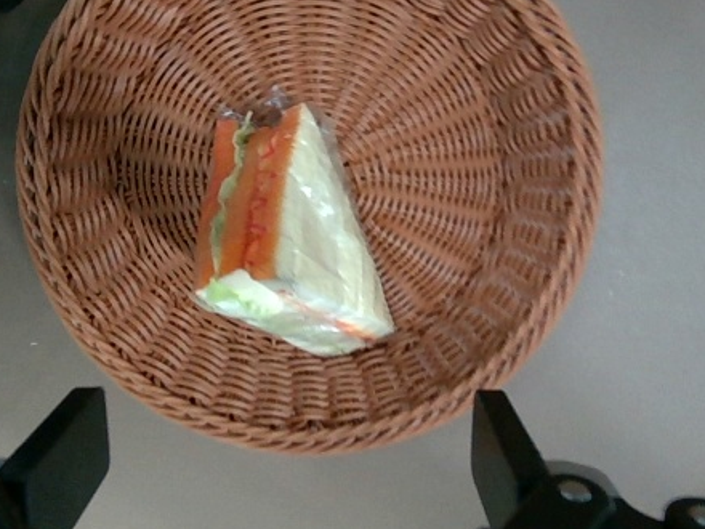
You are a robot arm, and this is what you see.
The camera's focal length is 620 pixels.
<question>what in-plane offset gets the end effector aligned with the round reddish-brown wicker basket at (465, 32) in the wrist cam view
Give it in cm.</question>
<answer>The sideways and vertical offset from the gripper's axis to the round reddish-brown wicker basket at (465, 32) is 8.0cm to the right and 11.2cm up.</answer>
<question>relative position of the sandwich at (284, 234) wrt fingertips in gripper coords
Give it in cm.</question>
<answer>For the tool tip to get to the sandwich at (284, 234), move it 1.0cm to the left, 2.4cm up and 9.1cm forward.</answer>
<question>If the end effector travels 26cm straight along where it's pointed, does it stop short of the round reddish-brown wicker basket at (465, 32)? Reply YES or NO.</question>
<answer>NO</answer>
